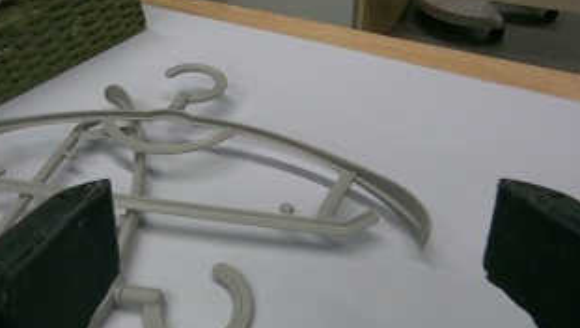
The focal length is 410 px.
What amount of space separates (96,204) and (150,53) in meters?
0.460

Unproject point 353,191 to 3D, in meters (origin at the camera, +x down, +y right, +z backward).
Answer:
(0.020, 0.047, -0.306)

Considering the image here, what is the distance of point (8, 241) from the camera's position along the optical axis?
0.062 m

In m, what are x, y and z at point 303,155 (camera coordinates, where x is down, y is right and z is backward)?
(-0.007, 0.010, -0.335)

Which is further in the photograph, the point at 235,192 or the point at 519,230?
the point at 235,192

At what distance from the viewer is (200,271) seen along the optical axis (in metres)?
0.257

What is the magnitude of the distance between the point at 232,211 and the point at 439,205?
0.480ft

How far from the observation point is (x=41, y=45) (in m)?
0.433

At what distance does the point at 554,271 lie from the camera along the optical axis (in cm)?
7.5

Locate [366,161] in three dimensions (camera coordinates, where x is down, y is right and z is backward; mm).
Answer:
(-2, 61, -331)

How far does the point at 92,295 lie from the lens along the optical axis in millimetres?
76

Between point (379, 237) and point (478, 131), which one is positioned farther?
point (478, 131)

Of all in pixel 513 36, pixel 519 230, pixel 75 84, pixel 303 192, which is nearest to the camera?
pixel 519 230

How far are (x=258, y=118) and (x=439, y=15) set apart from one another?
167.3 centimetres

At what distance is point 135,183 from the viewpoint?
0.998 feet

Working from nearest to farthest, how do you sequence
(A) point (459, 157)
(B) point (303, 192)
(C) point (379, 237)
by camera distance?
(C) point (379, 237), (B) point (303, 192), (A) point (459, 157)

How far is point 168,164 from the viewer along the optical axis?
13.19 inches

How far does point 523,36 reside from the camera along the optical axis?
178.1cm

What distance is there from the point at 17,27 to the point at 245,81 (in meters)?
0.244

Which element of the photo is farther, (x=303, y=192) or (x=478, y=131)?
(x=478, y=131)

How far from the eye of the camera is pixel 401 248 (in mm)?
267

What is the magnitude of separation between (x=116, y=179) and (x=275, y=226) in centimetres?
14.6

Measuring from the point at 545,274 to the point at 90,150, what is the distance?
35.7 centimetres
